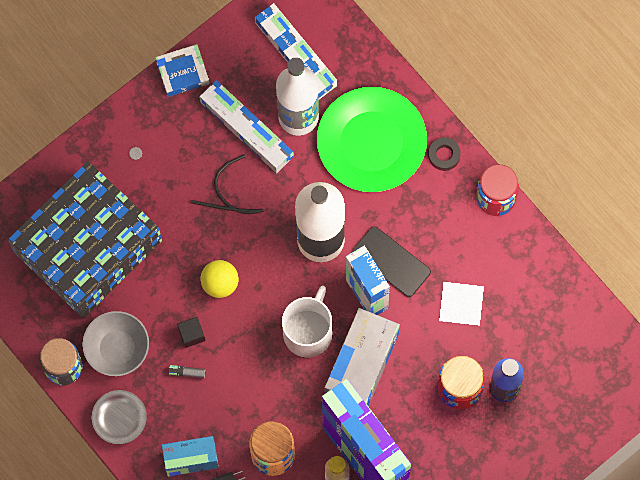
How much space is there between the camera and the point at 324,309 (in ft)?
16.431

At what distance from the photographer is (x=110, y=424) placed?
5.027m

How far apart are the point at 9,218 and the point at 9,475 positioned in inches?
32.67

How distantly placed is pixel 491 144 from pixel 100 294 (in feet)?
4.005

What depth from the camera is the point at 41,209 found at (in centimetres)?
503.5

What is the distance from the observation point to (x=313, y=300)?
4.994 metres

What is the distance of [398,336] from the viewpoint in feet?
16.629

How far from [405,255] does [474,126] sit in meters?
0.913

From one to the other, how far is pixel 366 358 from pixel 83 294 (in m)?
0.527

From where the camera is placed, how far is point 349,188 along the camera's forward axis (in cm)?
514.3

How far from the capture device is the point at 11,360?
582.8cm

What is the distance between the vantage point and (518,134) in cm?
594.7

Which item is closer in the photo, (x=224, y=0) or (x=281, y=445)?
(x=281, y=445)

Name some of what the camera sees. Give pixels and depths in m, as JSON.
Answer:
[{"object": "box", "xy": [190, 456], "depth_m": 4.941}]

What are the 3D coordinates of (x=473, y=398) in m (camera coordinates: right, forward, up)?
(0.277, 4.961, -0.286)

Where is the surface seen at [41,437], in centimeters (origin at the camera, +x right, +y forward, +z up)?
(-58.7, 578.4, -41.6)
